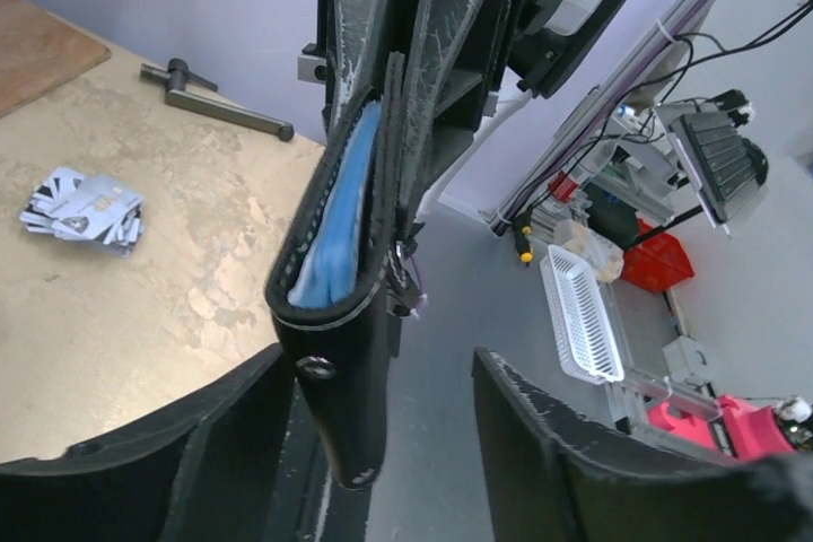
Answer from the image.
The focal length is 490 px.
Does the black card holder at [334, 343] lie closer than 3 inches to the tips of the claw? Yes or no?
yes

